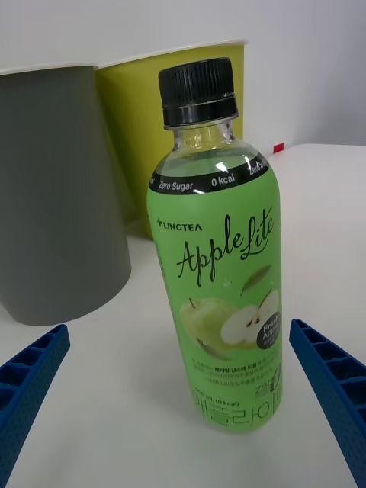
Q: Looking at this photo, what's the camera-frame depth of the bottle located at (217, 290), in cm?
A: 14 centimeters
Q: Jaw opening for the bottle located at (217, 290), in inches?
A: 2 inches
